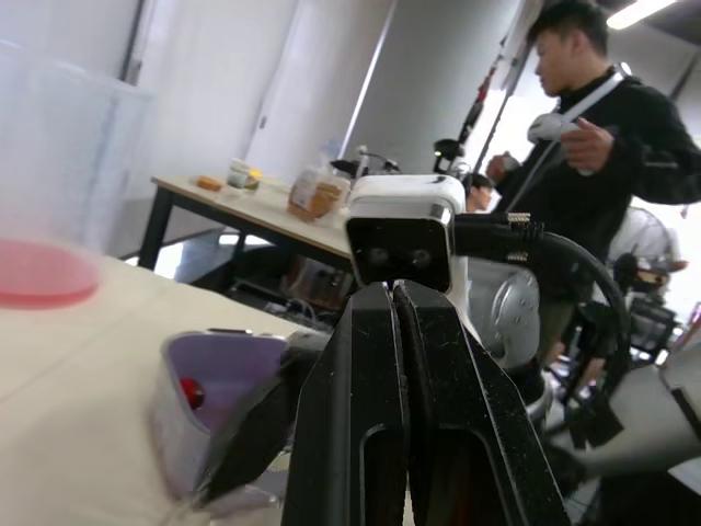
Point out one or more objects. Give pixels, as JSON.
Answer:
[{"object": "red cherry", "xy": [191, 392]}]

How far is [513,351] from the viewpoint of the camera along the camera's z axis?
30.3cm

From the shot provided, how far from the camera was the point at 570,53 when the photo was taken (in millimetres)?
1009

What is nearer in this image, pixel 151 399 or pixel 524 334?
pixel 524 334

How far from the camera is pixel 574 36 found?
99.8 centimetres

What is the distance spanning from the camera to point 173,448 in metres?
0.311

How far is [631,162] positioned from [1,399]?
1.079m

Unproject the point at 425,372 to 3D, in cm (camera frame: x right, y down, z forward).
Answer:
(1.0, 1.5, 6.4)

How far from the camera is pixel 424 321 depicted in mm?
72

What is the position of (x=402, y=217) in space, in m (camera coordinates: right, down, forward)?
(0.019, -0.019, 0.174)

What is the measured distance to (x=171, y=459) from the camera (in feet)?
1.032

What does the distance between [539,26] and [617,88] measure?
23.6 cm

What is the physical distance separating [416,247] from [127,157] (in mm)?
468

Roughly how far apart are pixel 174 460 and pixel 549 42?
1.146 metres

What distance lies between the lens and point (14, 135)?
0.419 meters

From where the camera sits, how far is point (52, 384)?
38.1cm

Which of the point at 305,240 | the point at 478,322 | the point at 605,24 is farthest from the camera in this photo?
the point at 305,240

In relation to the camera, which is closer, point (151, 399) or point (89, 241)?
point (151, 399)
